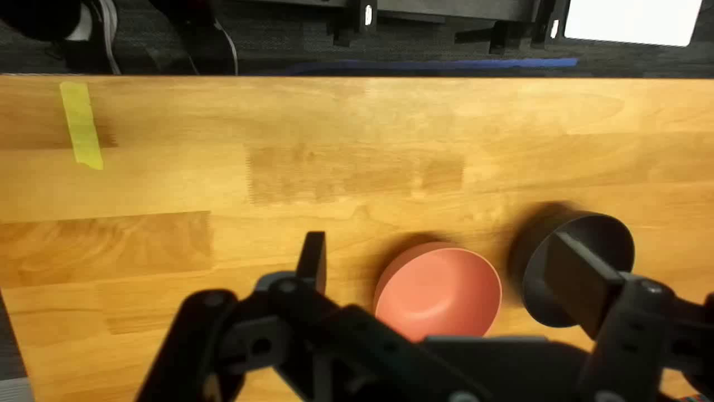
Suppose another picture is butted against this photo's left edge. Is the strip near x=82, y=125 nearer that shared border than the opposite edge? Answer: yes
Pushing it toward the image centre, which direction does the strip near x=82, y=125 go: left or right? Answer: right
